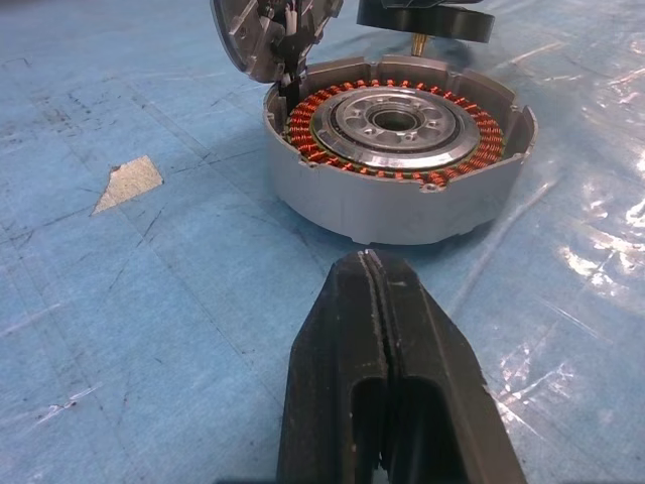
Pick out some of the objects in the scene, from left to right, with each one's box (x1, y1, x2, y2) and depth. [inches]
1. gray electric motor: [213, 0, 537, 245]; 5.2 in
2. black round plastic part: [357, 0, 495, 43]; 8.5 in

